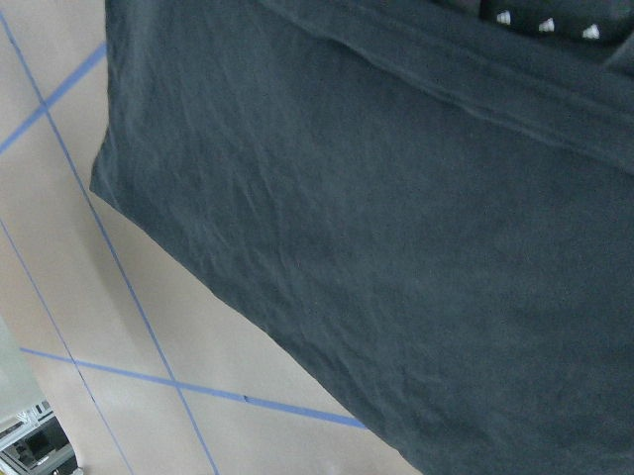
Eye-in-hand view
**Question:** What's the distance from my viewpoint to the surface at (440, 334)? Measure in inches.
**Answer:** Approx. 12.4 inches

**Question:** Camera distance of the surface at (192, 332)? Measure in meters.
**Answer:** Approx. 0.551 meters

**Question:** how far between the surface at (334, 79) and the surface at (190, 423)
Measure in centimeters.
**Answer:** Approx. 56.3 centimeters

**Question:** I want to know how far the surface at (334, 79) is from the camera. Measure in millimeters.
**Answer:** Approx. 288 millimeters

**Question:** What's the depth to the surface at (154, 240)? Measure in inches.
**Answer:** Approx. 20.5 inches

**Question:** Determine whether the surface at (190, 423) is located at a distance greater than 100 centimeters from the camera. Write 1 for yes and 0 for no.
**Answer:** 0

